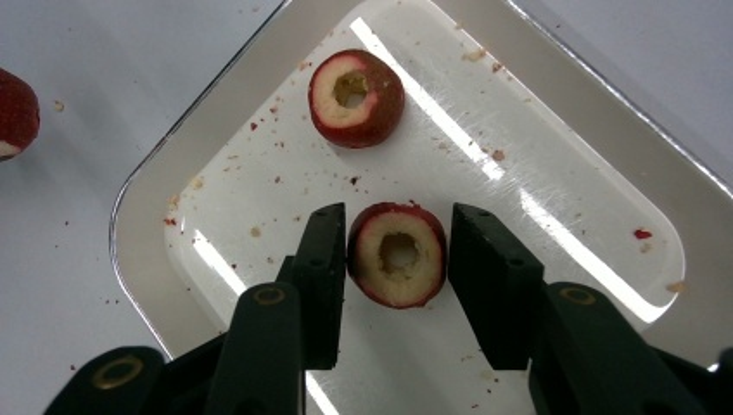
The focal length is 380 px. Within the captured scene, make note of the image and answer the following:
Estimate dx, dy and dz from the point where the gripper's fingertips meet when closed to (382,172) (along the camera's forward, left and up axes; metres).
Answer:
(0.011, 0.003, 0.020)

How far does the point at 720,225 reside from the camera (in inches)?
3.55

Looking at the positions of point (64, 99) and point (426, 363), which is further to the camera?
point (64, 99)

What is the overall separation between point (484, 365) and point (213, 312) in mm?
96

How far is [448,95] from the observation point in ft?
0.390

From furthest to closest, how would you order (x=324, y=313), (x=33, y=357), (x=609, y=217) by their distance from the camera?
(x=33, y=357)
(x=609, y=217)
(x=324, y=313)

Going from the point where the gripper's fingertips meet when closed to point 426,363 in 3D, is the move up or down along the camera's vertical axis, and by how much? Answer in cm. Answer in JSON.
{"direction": "down", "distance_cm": 4.1}

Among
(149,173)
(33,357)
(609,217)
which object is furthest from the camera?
(33,357)

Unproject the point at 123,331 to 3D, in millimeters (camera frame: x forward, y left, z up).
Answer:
(152, 98, -50)

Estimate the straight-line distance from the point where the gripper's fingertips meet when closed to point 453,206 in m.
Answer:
0.020

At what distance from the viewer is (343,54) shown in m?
0.110

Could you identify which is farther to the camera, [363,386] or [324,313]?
[363,386]

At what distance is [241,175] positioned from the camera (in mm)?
137

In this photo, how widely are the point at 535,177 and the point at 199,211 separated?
0.384 feet

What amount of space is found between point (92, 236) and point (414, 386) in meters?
0.143

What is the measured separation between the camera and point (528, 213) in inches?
4.41

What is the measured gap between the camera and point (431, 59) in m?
0.121

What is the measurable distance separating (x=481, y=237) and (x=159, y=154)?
0.358 feet

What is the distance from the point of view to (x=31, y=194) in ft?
0.546

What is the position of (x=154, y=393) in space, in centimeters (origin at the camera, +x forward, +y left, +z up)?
(5.2, 2.9, -2.6)

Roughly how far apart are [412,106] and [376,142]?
0.060 feet

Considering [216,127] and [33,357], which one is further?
[33,357]

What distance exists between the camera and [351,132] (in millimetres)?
109

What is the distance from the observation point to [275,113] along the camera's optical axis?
13.4cm

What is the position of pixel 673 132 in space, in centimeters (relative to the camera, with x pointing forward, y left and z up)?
(10.6, -8.8, 2.2)

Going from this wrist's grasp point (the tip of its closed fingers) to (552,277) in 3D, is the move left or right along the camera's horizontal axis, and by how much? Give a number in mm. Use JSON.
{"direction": "right", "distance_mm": 46}

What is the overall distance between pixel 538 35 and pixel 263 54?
84 millimetres
